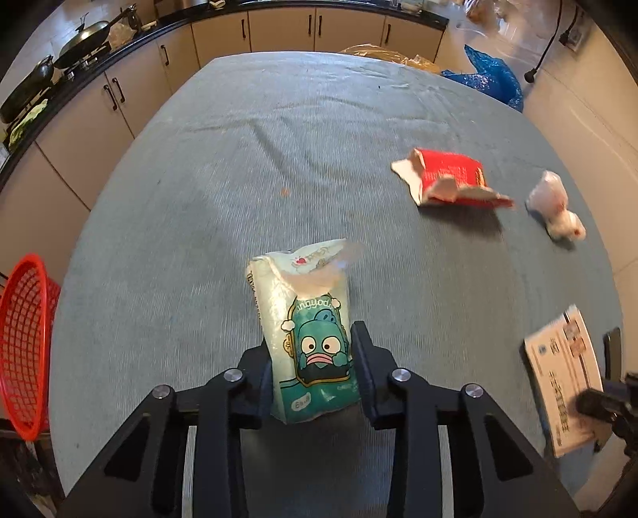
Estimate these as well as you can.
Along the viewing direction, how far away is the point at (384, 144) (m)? 0.199
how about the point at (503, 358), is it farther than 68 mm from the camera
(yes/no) yes
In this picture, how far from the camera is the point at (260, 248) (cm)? 14.6
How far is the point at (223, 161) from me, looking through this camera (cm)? 17.7
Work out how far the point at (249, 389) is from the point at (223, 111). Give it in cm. 26.0
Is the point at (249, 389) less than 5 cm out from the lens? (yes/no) no
